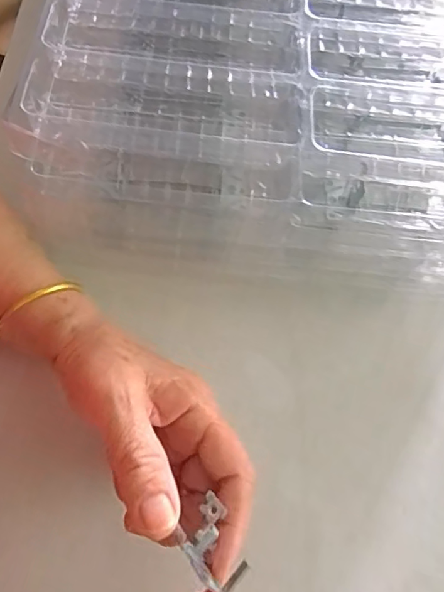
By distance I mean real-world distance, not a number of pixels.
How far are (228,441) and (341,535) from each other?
0.126 m

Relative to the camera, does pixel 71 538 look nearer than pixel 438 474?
Yes

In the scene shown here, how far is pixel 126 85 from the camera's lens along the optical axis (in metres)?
0.295

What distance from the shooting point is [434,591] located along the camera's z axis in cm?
36.0

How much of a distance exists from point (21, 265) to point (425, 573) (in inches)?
12.55

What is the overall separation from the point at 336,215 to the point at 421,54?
0.434 ft

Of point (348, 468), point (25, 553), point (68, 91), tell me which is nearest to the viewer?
point (68, 91)

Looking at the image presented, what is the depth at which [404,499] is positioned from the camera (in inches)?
14.70

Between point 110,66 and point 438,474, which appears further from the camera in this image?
point 438,474

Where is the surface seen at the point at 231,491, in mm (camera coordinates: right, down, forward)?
(1, 93, 277)

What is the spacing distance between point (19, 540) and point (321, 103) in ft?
1.128

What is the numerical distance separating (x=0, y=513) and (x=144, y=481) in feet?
0.498

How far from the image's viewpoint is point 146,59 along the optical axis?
304mm

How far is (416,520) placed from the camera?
371mm

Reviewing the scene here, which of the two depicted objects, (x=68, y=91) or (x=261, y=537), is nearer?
(x=68, y=91)

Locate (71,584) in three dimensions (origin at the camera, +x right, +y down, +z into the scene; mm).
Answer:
(-98, 170, 335)

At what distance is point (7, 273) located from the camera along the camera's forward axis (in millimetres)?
315

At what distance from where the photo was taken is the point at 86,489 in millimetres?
349

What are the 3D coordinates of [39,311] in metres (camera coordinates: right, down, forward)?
(-0.120, 0.007, 0.309)

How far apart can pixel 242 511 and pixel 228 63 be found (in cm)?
26.3

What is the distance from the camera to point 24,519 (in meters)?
0.340

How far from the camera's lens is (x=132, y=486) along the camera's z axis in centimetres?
24.7

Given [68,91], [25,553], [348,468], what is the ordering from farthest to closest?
[348,468]
[25,553]
[68,91]
